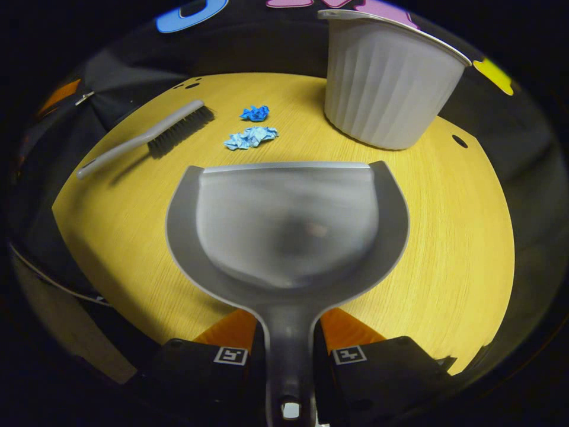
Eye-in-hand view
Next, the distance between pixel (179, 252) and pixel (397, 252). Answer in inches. roughly 7 inches
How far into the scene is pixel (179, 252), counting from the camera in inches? roughly 5 inches
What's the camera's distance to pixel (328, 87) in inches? roughly 9 inches
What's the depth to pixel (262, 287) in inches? roughly 6 inches
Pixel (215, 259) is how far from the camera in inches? roughly 6 inches
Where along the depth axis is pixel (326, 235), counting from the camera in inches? roughly 7 inches
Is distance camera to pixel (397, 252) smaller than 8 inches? yep
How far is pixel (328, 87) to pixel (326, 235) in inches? roughly 10 inches
